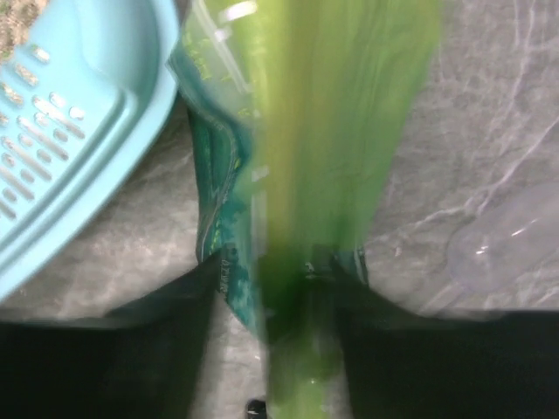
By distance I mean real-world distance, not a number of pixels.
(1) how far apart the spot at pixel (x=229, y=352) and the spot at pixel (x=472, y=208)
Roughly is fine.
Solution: 0.27 m
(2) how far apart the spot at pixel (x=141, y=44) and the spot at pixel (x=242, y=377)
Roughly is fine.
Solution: 0.30 m
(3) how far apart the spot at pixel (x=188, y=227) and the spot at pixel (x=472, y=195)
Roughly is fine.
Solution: 0.27 m
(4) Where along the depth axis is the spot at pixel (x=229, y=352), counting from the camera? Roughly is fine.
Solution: 0.33 m
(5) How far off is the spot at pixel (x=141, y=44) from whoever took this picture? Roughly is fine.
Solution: 0.17 m
